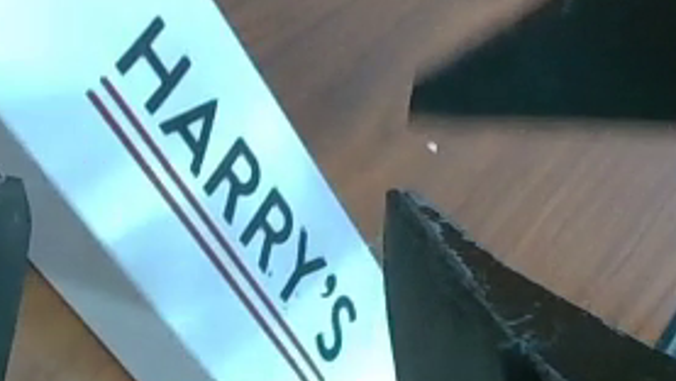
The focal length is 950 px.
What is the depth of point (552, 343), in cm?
8.7
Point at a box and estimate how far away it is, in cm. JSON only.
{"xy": [40, 28], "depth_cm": 17.3}
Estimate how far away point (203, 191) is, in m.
0.201
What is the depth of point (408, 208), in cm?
13.5
